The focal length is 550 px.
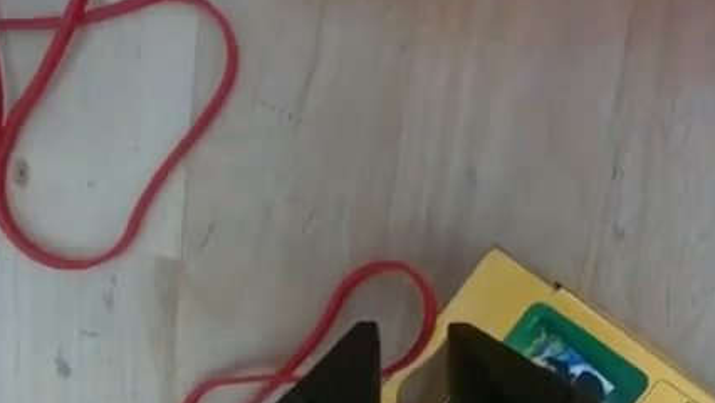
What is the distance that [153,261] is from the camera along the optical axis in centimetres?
12.4

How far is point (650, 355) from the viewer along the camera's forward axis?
0.401ft

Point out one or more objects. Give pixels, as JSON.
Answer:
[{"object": "red band", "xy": [306, 365]}]

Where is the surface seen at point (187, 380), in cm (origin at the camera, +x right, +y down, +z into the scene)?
(-4.1, 4.3, 12.7)

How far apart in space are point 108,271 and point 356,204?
5.9cm

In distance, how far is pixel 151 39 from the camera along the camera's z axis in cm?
11.8

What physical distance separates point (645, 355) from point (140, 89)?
128 mm

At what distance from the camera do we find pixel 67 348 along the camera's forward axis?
12.6 centimetres

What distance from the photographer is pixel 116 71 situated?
11.9 centimetres

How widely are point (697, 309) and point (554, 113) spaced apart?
0.059 m

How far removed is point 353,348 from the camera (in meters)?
0.090

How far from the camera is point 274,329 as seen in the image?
0.414 feet

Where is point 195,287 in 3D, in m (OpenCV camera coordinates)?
(-0.037, 0.020, 0.125)

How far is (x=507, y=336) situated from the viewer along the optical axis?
0.123 meters

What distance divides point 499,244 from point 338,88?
5.0 centimetres
